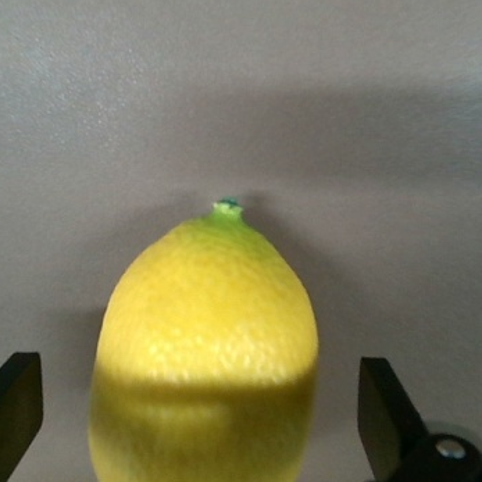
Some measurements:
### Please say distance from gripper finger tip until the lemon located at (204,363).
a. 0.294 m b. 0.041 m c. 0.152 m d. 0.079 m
b. 0.041 m

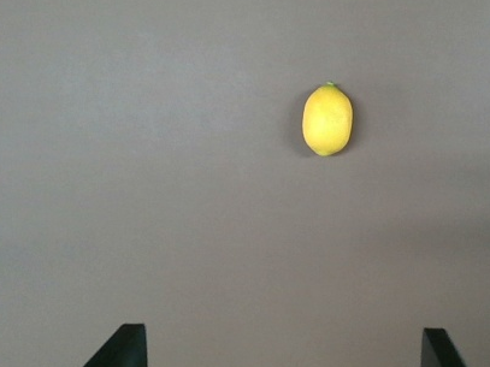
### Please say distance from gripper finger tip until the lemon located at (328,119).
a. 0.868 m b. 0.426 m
b. 0.426 m

